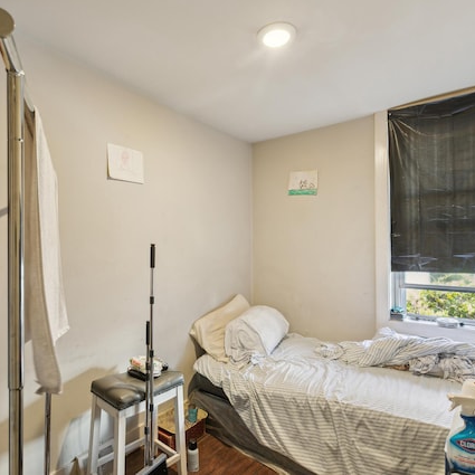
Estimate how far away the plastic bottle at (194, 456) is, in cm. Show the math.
Opposite edges: (192, 439), (193, 472)
True size ≈ 20.0 cm
Size in the image = √((193 - 192)² + (472 - 439)²) = 33 px
Focal length ≈ 310 px
Depth = focal length × true size / size in the image = 310 × 20.0 / 33 = 187.9 cm
